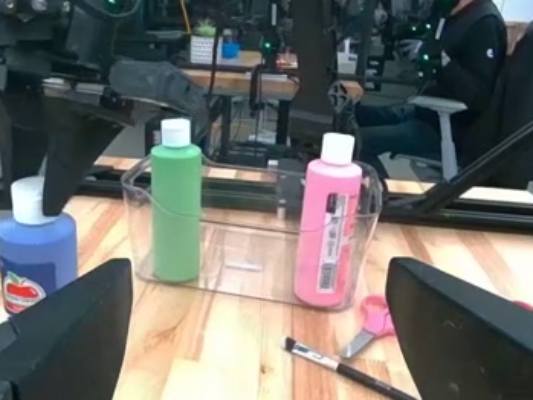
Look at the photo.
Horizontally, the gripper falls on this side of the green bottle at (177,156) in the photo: right
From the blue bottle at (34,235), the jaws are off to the right as seen in the photo.
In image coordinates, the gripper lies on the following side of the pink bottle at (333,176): left.
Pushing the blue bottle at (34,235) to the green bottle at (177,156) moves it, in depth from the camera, farther
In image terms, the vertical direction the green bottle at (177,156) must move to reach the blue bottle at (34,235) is down.
